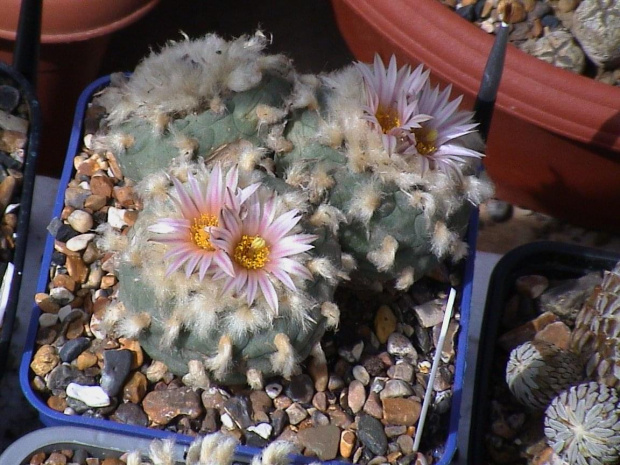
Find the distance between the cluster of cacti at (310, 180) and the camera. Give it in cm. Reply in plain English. About 36.0 cm.
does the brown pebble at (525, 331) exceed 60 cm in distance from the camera nope
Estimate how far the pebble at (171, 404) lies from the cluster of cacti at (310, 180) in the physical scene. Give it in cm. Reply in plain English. 8.4 cm or so.
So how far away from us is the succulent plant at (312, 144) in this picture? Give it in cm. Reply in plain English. Close to 36.9 cm.
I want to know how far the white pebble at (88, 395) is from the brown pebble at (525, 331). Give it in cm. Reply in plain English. roughly 15.6 cm
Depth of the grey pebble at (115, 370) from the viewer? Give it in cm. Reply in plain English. 37.9 cm, roughly.
